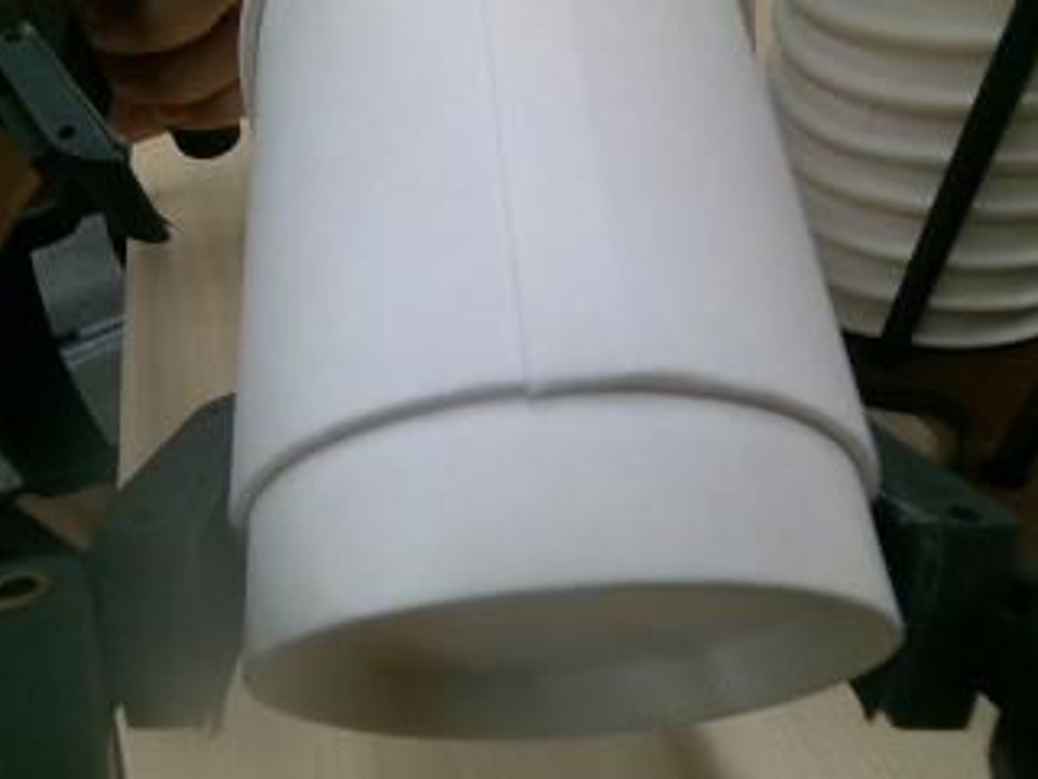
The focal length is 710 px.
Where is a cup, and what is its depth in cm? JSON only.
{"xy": [533, 407], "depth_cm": 5.3}
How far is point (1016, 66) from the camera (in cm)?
11.5
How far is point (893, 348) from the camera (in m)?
0.17
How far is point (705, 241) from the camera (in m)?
0.06
